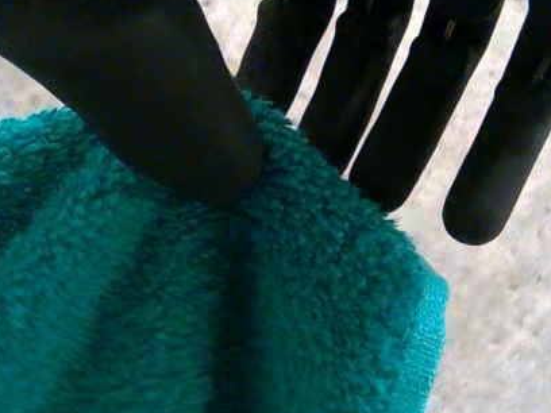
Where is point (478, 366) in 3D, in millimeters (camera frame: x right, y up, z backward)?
(256, -202, -646)

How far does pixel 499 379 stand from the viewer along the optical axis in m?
0.646

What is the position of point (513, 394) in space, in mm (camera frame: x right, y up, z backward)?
(302, -239, -646)

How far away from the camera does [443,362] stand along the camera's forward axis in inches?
25.43

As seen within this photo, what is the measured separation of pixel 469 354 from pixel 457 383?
4.0cm

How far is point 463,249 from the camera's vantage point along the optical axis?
64.9 cm

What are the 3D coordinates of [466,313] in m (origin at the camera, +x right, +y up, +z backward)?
(0.239, -0.135, -0.648)

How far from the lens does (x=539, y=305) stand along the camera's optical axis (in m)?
0.649

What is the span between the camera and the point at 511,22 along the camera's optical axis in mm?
658

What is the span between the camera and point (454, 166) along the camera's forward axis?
65.2 cm

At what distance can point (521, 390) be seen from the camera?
2.119 feet

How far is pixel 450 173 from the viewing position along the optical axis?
652 millimetres

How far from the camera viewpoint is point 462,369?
2.119 feet
